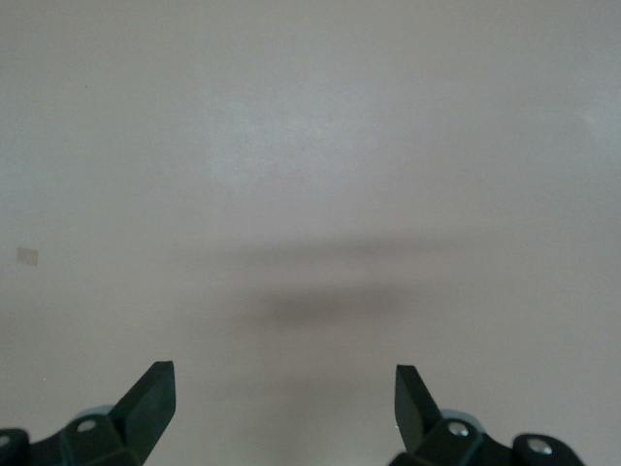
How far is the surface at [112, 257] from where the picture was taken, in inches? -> 21.6 inches
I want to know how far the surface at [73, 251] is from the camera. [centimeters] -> 54.7 centimeters
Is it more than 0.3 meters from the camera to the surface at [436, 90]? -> yes
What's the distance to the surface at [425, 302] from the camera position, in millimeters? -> 564 millimeters
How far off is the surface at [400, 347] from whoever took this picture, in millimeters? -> 572 millimeters
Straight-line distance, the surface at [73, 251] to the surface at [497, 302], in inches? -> 25.1 inches
